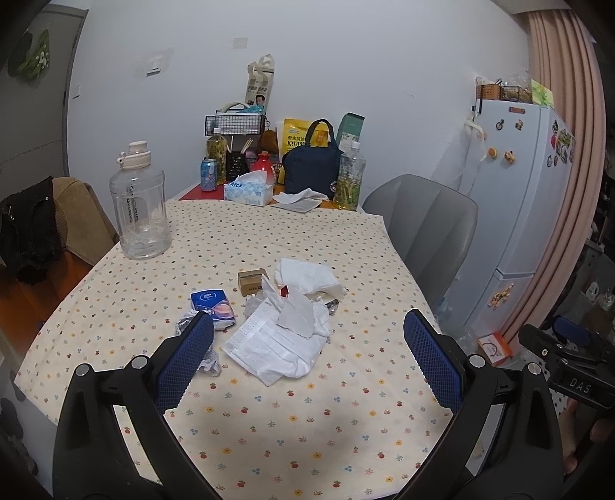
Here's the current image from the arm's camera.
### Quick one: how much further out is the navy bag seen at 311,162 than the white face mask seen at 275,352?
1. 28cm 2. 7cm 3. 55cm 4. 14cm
3.

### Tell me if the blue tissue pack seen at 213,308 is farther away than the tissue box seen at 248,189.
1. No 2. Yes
1.

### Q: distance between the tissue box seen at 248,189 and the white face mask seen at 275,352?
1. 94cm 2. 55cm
2.

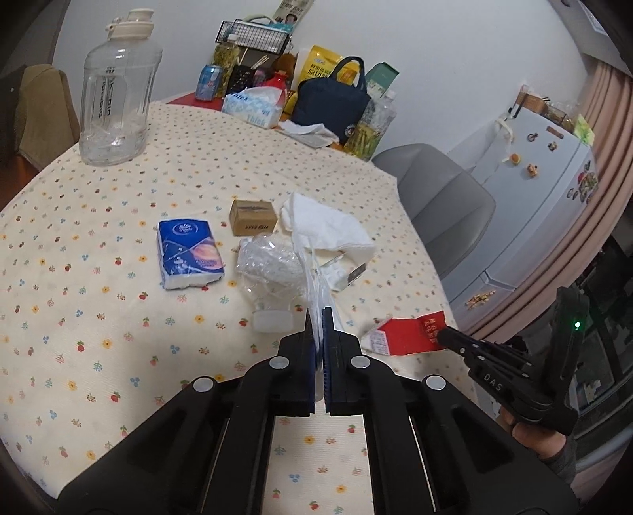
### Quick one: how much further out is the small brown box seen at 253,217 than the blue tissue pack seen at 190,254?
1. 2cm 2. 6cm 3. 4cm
2.

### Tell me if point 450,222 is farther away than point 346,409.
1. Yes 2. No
1.

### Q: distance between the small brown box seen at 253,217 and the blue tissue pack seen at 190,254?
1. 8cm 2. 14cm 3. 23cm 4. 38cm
1.

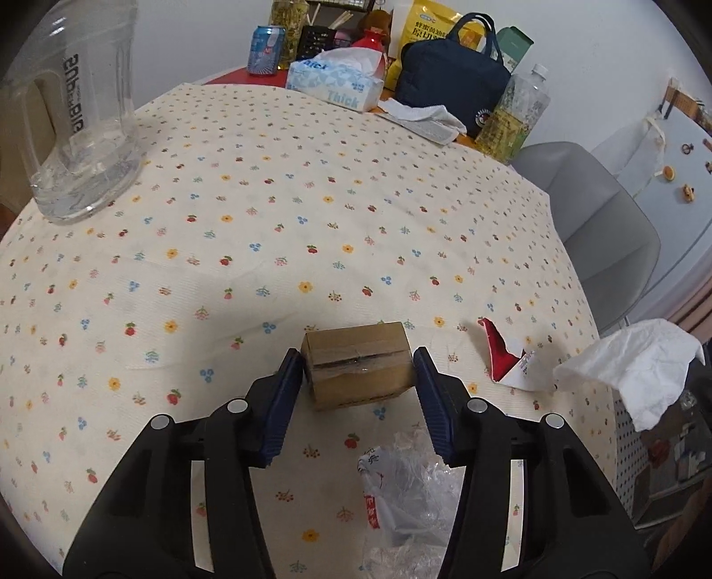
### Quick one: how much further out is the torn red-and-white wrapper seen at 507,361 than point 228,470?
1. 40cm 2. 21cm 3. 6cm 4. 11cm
4.

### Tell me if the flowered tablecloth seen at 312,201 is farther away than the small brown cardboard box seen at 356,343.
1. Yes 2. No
1.

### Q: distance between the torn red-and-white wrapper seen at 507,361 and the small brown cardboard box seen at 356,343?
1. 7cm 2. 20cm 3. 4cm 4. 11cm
4.

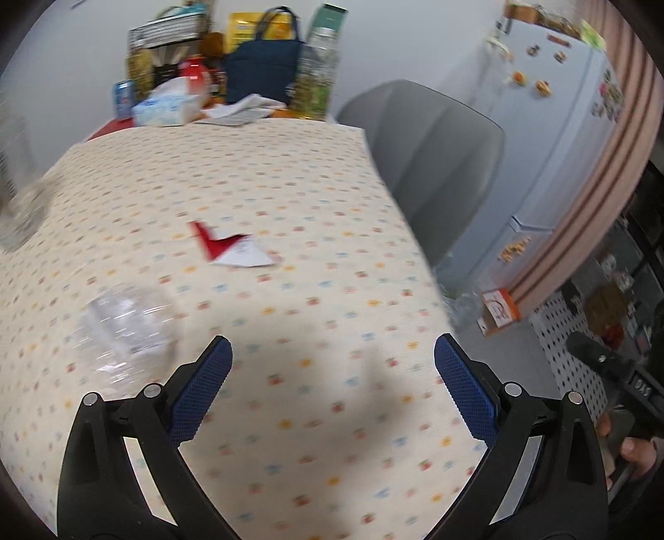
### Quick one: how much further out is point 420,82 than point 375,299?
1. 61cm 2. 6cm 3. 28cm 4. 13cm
1.

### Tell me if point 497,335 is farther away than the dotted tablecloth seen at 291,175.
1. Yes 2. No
1.

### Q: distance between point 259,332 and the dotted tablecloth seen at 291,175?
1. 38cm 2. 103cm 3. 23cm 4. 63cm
3.

